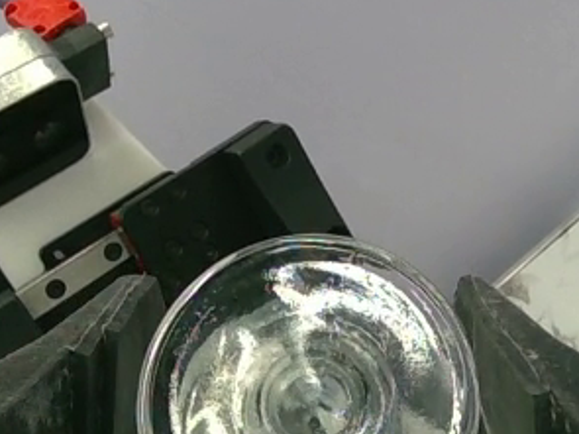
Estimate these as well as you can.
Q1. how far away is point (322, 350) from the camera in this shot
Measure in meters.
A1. 0.124 meters

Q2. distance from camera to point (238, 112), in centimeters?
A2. 66.4 centimeters

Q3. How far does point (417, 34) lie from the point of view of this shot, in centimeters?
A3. 67.9 centimeters

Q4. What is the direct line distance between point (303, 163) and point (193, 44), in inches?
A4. 16.2 inches

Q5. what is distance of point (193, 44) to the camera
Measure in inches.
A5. 24.8 inches

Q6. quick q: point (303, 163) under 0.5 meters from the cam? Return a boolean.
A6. true

